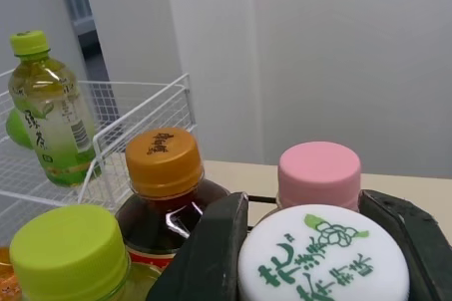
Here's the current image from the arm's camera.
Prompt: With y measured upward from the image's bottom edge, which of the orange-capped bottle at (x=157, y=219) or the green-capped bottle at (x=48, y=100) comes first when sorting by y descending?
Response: The green-capped bottle

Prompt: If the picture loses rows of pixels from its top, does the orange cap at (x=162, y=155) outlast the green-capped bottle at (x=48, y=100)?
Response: Yes

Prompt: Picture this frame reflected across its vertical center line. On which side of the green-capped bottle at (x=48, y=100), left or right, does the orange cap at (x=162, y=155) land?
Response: Left

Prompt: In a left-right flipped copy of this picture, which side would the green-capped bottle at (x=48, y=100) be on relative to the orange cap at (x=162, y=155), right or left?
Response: Right

